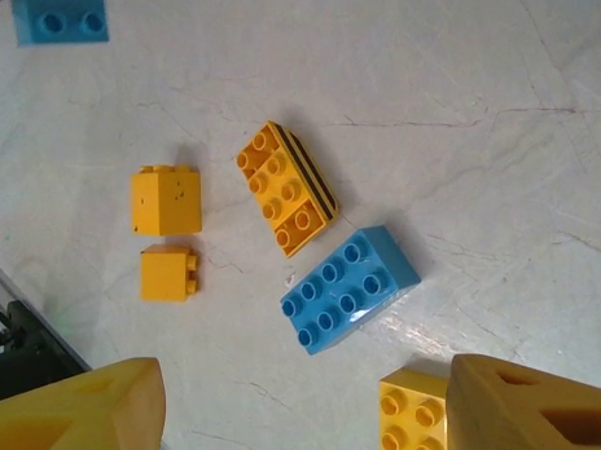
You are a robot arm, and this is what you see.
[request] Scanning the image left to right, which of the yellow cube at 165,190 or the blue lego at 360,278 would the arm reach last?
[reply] the blue lego
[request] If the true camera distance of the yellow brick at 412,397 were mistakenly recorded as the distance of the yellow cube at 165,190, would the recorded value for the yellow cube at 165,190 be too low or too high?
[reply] too low
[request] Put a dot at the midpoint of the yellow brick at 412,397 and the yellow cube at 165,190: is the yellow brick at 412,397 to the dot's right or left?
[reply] right
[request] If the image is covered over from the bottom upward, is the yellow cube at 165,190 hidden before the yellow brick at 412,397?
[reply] no
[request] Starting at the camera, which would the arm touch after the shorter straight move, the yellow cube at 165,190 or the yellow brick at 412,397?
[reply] the yellow brick
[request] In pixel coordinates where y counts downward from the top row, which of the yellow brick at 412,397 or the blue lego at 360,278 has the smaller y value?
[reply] the blue lego
